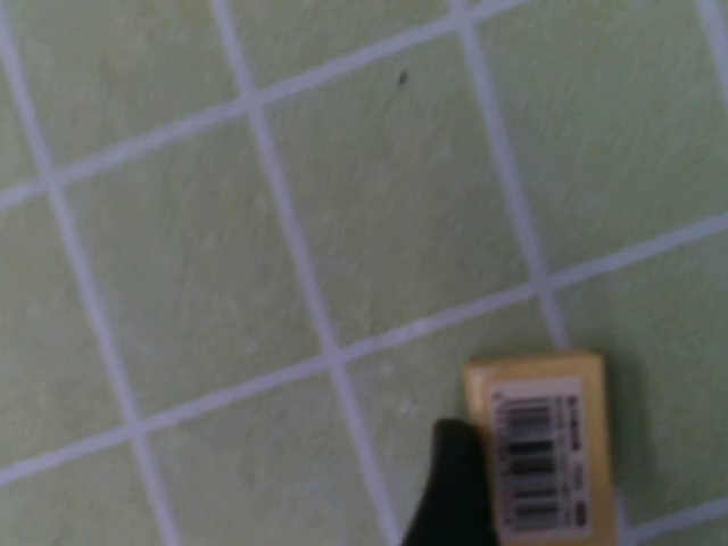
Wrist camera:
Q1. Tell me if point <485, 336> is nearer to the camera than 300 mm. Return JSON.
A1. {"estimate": true}

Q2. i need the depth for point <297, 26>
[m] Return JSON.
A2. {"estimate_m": 0.124}

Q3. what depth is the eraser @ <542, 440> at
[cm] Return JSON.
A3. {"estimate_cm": 12.1}

